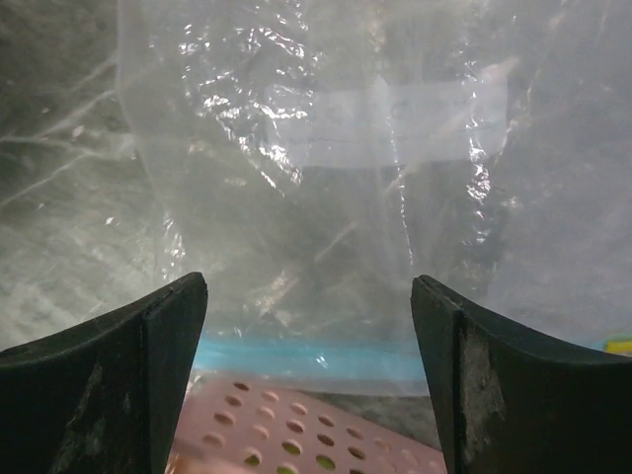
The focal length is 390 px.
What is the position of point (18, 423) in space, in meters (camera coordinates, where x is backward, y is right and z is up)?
(-0.057, -0.045, -0.028)

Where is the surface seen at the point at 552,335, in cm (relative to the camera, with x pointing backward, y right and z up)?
(-20.3, 12.1, -5.3)

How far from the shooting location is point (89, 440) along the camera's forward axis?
0.239 feet

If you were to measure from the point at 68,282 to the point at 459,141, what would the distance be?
0.721 feet

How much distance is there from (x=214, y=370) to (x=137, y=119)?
135 mm

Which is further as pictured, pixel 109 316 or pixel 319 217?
pixel 319 217

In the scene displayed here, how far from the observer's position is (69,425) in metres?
0.066

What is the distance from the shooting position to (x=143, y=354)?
0.307 feet

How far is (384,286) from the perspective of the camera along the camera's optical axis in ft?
0.666

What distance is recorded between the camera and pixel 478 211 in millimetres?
198

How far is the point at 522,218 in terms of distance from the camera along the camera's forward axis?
0.197 m

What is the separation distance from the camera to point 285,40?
7.58 inches

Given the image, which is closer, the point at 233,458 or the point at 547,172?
the point at 233,458

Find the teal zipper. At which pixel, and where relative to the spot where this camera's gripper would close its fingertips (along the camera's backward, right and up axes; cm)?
(317, 355), offset (-5.8, 0.0, -4.8)

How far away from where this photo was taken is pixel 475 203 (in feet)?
0.647

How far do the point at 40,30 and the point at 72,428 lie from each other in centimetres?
21.4

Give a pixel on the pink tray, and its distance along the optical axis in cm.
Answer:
(306, 434), 16.0 cm

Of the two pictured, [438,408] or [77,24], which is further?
[77,24]

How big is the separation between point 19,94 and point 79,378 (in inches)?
7.89
